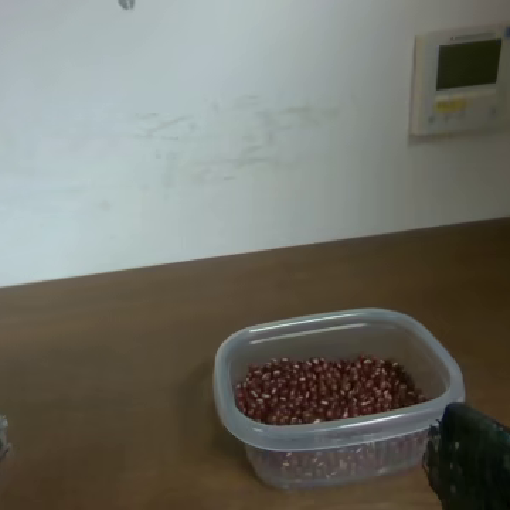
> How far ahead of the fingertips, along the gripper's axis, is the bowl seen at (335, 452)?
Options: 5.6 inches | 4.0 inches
5.6 inches
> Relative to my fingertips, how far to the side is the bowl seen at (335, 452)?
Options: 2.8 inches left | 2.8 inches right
2.8 inches right
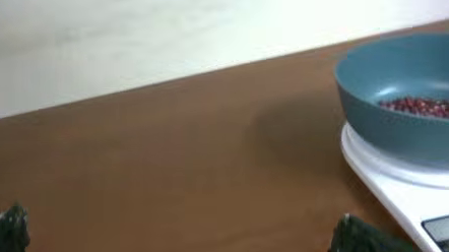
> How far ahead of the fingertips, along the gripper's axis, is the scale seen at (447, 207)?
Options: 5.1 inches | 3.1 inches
5.1 inches
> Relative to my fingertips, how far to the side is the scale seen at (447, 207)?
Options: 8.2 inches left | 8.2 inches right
8.2 inches right
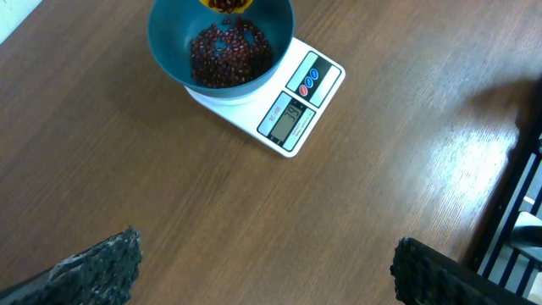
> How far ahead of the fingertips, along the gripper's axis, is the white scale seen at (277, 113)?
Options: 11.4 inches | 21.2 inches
11.4 inches
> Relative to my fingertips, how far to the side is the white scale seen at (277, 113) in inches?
0.3 inches right
